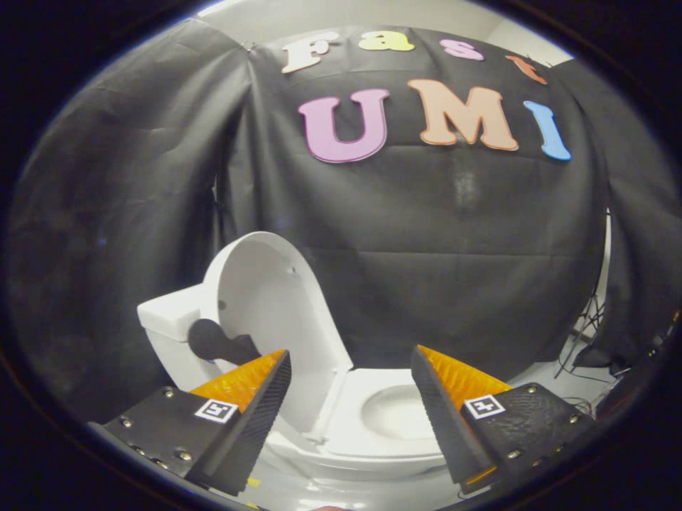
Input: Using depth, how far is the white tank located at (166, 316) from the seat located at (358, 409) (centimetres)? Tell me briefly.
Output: Just about 41.0cm.
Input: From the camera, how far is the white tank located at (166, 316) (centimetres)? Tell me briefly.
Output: I'd say 20.6cm.
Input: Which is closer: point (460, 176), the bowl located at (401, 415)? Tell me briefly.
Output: The bowl located at (401, 415), I think.
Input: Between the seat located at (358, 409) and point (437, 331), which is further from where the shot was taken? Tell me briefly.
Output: The farther one is point (437, 331).
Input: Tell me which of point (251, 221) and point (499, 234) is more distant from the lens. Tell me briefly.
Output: point (251, 221)
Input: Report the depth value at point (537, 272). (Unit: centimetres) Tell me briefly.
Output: 58.2cm, roughly.
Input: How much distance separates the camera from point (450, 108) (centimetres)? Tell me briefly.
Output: About 57.0cm.
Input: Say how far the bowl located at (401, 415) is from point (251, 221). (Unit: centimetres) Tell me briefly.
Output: Around 80.4cm, point to point.
